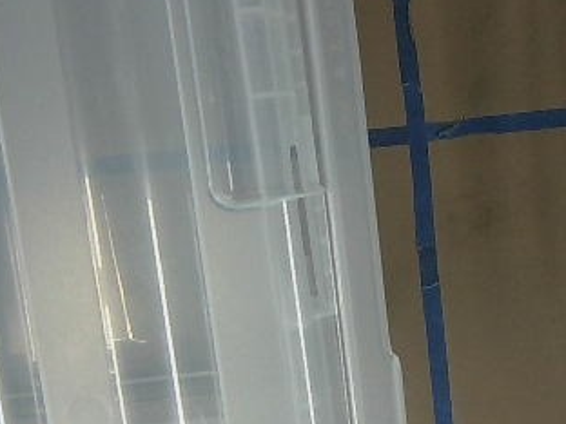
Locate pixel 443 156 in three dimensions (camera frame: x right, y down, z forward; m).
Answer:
(0.085, -0.030, 0.444)

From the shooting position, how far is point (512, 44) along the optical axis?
17.02 inches

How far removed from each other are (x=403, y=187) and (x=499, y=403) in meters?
0.132

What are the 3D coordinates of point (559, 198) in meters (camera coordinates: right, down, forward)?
(0.148, -0.007, 0.438)

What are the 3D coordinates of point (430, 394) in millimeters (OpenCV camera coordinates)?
(82, 101, 461)

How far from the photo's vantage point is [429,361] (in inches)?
18.05

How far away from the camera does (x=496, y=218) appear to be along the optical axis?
1.458 feet

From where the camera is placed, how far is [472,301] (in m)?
0.451

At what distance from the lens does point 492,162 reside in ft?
1.447

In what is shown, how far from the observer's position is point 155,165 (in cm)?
43.0

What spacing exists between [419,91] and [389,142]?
0.031 meters

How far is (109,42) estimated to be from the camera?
426 mm

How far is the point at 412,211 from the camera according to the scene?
0.450m

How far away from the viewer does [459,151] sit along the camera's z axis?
1.452 feet
